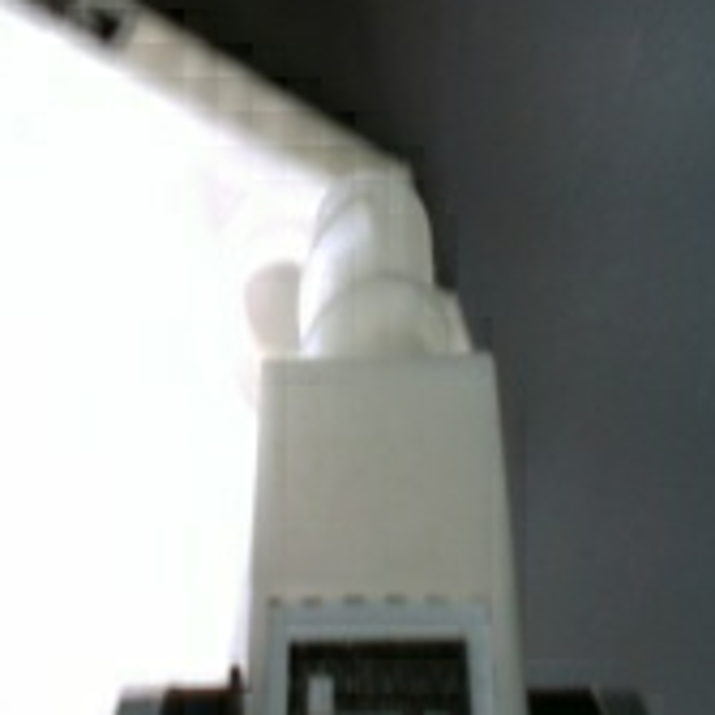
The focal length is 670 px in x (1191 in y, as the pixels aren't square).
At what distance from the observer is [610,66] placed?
0.560 feet

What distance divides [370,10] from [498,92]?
0.034 m

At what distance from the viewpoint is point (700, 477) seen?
203 mm

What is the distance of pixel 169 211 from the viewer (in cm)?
16.3

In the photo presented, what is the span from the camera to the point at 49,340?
155 mm

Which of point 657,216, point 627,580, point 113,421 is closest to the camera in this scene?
point 113,421

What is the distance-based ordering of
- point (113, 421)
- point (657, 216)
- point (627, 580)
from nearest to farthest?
point (113, 421)
point (657, 216)
point (627, 580)

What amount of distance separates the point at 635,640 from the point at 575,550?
30 mm

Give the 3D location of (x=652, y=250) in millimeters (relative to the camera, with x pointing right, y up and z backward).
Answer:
(78, 16, -183)

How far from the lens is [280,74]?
163mm

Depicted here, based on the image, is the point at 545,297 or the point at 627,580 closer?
the point at 545,297

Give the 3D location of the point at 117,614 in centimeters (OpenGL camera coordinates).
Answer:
(-6.2, -3.7, -17.1)

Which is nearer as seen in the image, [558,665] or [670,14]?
[670,14]

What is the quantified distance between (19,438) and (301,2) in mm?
91

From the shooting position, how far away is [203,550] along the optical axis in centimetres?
17.6

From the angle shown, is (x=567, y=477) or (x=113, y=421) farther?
(x=567, y=477)

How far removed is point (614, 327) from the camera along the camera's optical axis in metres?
0.188

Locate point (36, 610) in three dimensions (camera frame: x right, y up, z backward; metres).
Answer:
(-0.082, -0.036, -0.169)

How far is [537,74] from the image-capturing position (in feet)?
0.559

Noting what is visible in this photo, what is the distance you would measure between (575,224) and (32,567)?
0.486 ft

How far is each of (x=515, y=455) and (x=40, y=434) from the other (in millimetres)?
127

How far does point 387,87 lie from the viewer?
16.8 centimetres

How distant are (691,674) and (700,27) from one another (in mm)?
118
